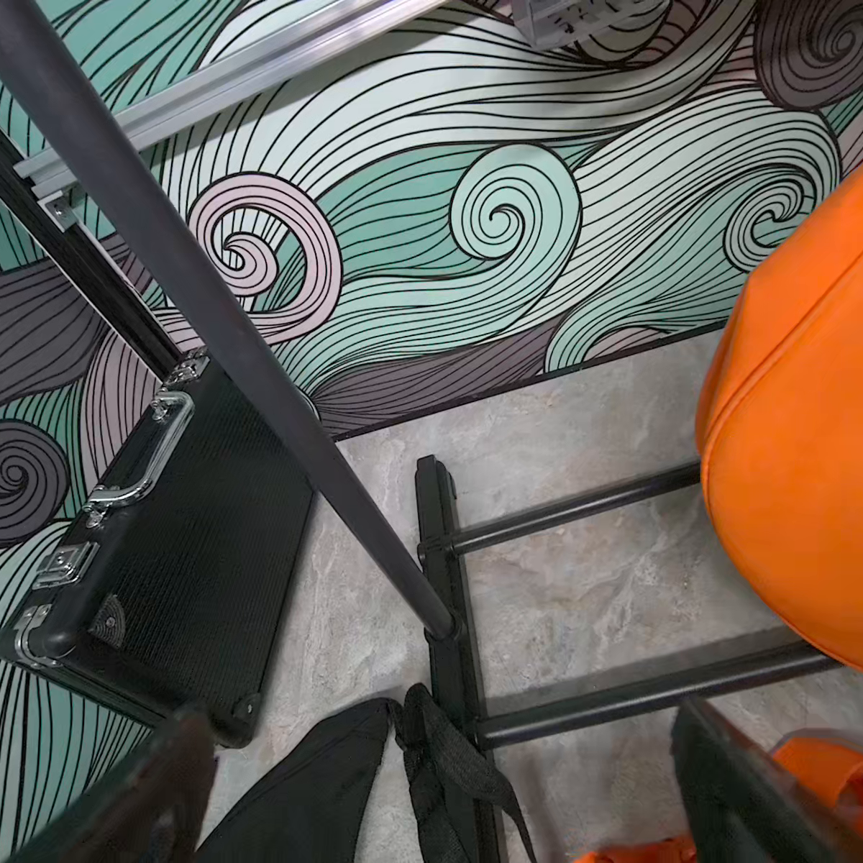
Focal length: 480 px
- fingertip offset to the black strap at (x=432, y=748): Left by 0.6 cm, down by 25.5 cm, forward by 15.6 cm.
